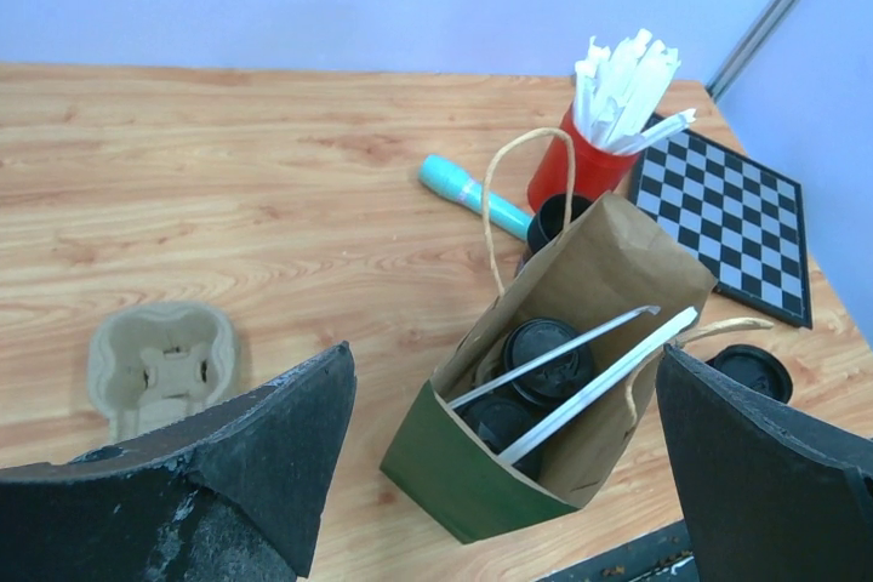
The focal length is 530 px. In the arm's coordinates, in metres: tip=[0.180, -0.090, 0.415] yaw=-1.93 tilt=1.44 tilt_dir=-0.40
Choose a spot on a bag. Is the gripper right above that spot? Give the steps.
Bag: pixel (612, 267)
Spot straight below the gripper: (381, 533)
Offset right in the picture: about 0.150 m
Offset up in the picture: about 0.190 m
Picture right, in the arm's axes = (cos(yaw), sin(yaw)) = (cos(-1.93), sin(-1.93)) = (-0.352, -0.936)
Picture up, in the arm's axes = (-sin(yaw), cos(yaw)) = (0.936, -0.352)
Move = offset right * picture right + offset up * picture up = 0.150 * (-0.352, -0.936) + 0.190 * (0.936, -0.352) = (0.125, -0.207) m
New position = tip + move = (0.180, -0.090) + (0.125, -0.207) = (0.305, -0.297) m
Length of the move = sqrt(0.125^2 + (-0.207)^2) = 0.242 m
Lined up (within 0.02 m)? 0.242 >= 0.02, so no
